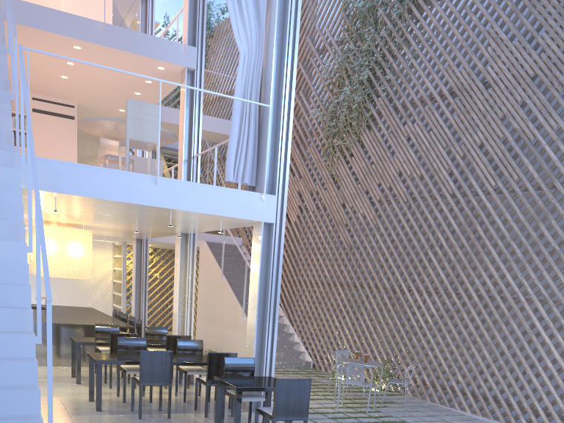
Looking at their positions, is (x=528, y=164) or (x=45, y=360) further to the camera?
(x=45, y=360)

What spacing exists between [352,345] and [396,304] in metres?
0.71

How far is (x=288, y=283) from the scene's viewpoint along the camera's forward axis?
7032mm

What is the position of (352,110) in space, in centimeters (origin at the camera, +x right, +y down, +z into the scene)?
(68, -89, 642)

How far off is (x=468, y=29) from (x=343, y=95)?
1.39 metres

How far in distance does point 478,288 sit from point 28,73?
129 inches

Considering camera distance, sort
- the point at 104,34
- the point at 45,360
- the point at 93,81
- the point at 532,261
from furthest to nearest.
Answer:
the point at 93,81
the point at 104,34
the point at 45,360
the point at 532,261

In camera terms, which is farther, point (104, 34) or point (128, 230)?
point (128, 230)

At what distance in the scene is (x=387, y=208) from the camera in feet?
18.9

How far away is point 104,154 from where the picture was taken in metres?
4.71

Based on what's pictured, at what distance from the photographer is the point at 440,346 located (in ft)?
22.0

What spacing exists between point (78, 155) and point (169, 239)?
7.23ft

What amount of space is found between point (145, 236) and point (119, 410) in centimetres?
337

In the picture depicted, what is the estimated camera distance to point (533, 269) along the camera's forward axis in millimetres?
4358

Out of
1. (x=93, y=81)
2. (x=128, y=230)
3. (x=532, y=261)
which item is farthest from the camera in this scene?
(x=93, y=81)

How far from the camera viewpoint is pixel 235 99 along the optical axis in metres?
4.09

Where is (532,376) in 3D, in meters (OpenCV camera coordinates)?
(1.77, 1.10, 4.09)

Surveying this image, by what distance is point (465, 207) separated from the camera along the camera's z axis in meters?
4.95

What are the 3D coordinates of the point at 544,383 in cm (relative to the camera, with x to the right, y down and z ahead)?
(185, 115, 406)

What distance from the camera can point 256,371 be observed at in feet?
13.1

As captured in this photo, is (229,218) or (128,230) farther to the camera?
(128,230)

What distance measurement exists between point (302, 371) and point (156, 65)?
2.98 meters

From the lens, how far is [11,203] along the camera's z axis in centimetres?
310
